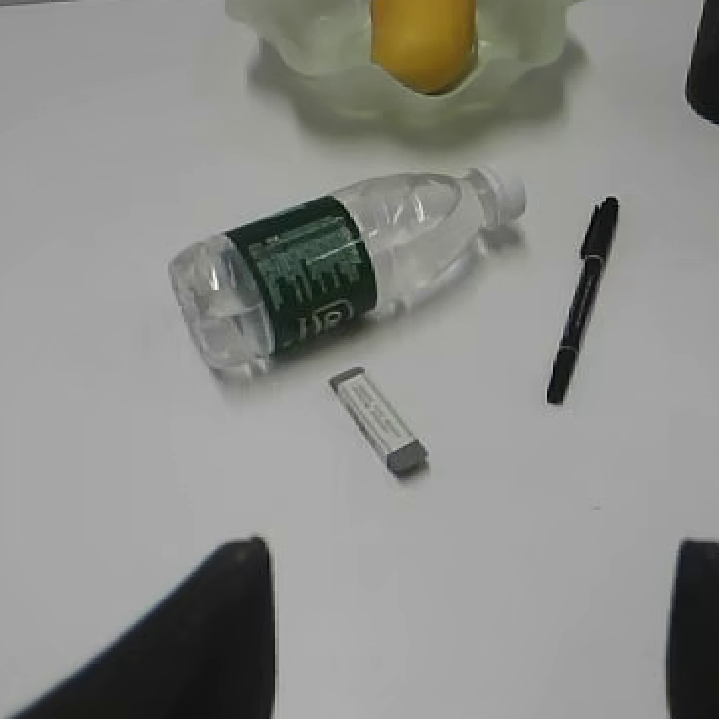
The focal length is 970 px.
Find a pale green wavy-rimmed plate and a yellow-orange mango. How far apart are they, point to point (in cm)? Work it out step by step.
Pale green wavy-rimmed plate: pixel (309, 0), depth ~ 62.3 cm
Yellow-orange mango: pixel (421, 22), depth ~ 55.3 cm
Offset in the image plane ~ 8.2 cm
Depth offset = 62.3 - 55.3 = 7.0 cm
Straight-line distance = sqrt(offset in the image plane**2 + depth offset**2) = sqrt(8.2**2 + 7.0**2) = 10.8 cm
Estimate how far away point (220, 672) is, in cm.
9.7
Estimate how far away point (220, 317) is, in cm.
41.6
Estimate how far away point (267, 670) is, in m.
0.12
